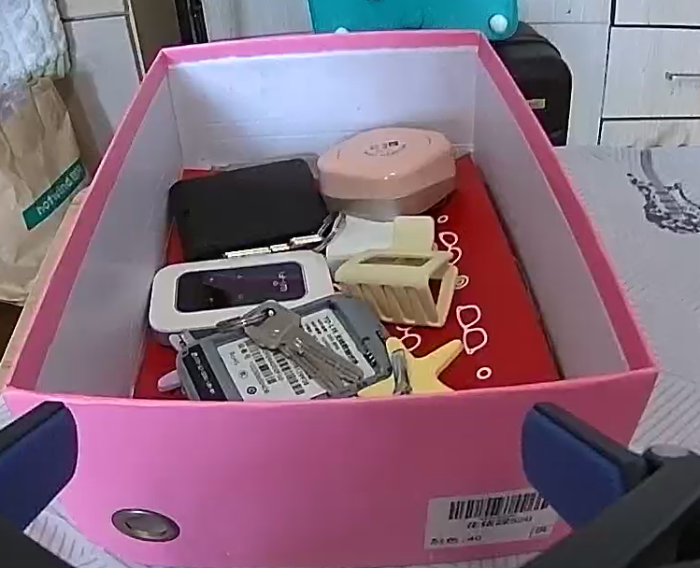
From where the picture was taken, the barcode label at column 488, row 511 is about 9 inches away.
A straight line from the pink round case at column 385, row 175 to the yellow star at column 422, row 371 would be 5 inches long.
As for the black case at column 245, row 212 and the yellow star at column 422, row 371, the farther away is the black case.
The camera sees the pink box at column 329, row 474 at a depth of 9 inches.
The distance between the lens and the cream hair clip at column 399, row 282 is 13 inches.
